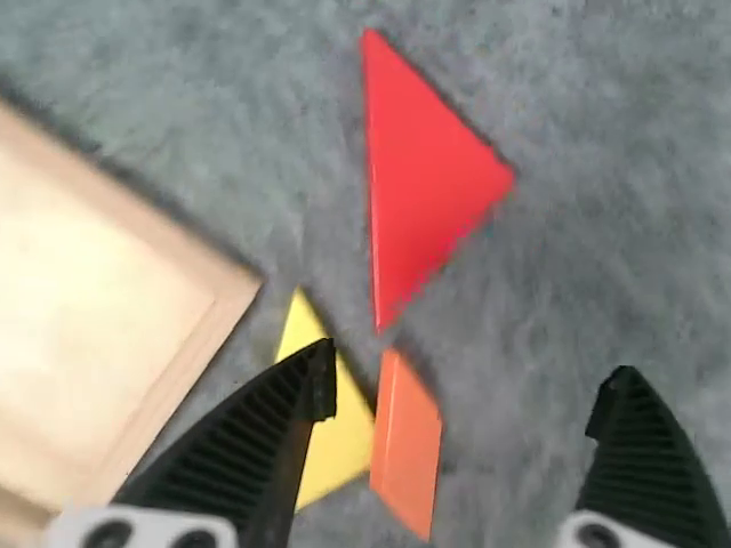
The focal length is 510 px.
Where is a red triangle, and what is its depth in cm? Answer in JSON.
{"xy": [438, 177], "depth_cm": 17.3}
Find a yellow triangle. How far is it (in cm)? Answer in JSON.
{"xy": [340, 442], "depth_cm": 18.5}
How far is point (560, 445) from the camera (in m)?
0.203
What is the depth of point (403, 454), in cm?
18.1
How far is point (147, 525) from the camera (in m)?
0.071
